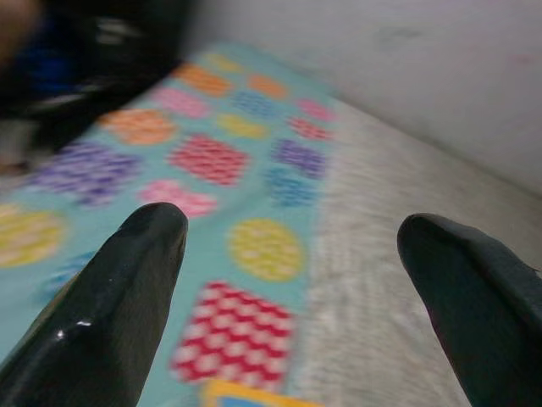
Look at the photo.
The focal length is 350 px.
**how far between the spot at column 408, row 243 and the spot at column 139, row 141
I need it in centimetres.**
64.7

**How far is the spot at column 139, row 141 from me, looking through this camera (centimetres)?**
66.0

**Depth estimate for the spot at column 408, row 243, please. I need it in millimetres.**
99

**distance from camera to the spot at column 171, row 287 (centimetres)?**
9.2

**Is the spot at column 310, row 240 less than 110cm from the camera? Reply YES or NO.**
YES

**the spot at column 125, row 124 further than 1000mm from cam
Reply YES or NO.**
NO

